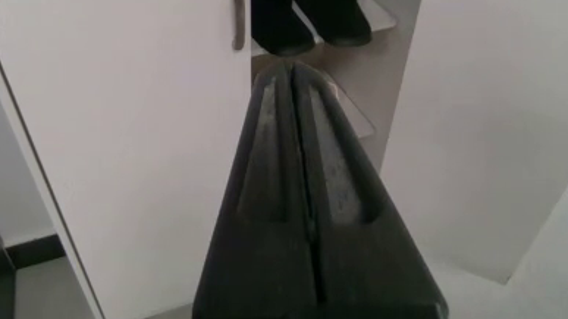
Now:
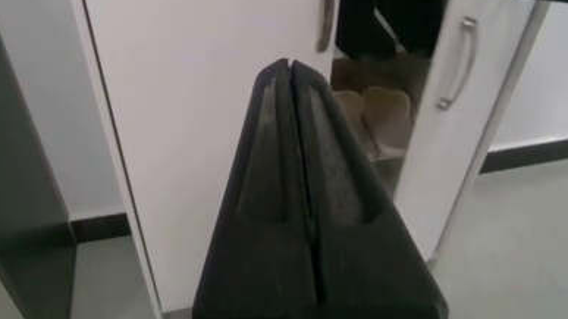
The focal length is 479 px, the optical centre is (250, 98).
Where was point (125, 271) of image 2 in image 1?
[70, 291]
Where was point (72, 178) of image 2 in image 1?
[3, 202]
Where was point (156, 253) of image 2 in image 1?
[94, 270]
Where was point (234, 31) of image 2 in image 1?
[146, 37]
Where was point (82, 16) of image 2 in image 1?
out of view
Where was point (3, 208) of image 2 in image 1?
out of view
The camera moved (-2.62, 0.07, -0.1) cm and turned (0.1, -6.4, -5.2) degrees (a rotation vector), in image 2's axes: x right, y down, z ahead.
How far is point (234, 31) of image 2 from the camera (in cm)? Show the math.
Match in image 1: (146, 37)
Lens distortion: small
With the camera's turn undone = (146, 37) rotated by (-0.1, 6.4, 5.2) degrees = (207, 32)
Disparity in x = 207 - 234 = -27 px
Pixels from centre = 207 - 250 = -43 px
Depth = (focal length * move right - pixels from centre * move ahead) / disparity = (479 * (-2.62) - (-43) * (-0.1)) / (-27) = (-1254.98 - 4.3) / (-27) = -1259.28 / (-27) = 46.6 cm
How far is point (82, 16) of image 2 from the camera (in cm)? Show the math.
Match in image 1: out of view, so can't triangulate
Depth ≈ 43.0 cm
